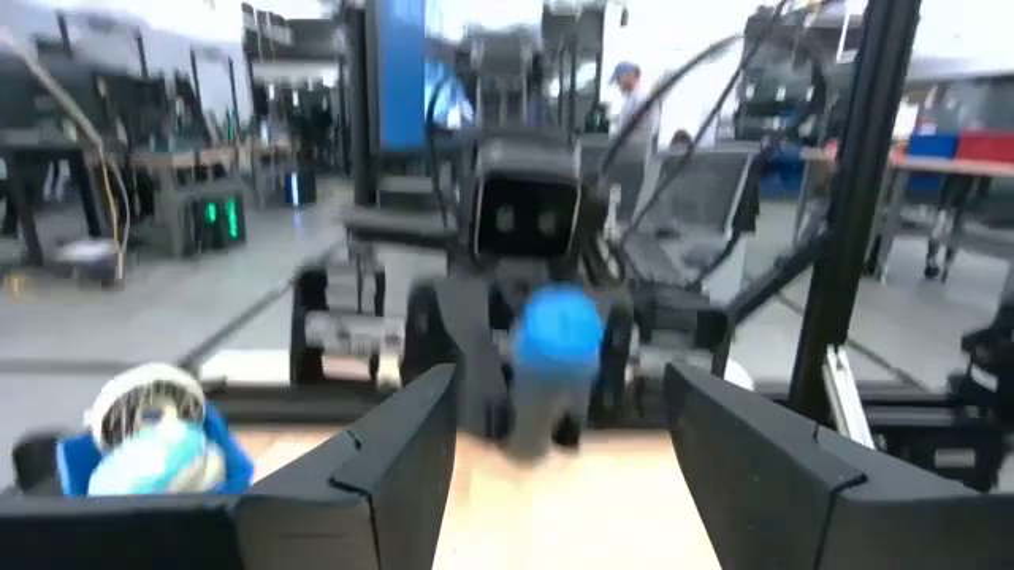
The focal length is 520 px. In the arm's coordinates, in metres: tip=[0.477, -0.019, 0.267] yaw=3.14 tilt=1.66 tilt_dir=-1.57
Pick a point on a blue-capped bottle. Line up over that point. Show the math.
Blue-capped bottle: pixel (561, 330)
Spot straight below the gripper: (558, 379)
Gap right in the picture ≈ -0.001 m
Gap up in the picture ≈ -0.004 m
Picture right, in the arm's axes = (cos(yaw), sin(yaw)) = (cos(3.14), sin(3.14)) = (-1.000, 0.002)
Picture up, in the arm's axes = (-sin(yaw), cos(yaw)) = (-0.002, -1.000)
Move = gap right * picture right + gap up * picture up = -0.001 * (-1.000, 0.002) + (-0.004) * (-0.002, -1.000) = (0.001, 0.004) m
Goal = tip + move = (0.477, -0.019) + (0.001, 0.004) = (0.478, -0.015) m
Length of the move = sqrt(0.001^2 + 0.004^2) = 0.004 m
Already lined up (within 0.02 m)? 0.004 < 0.02, so yes
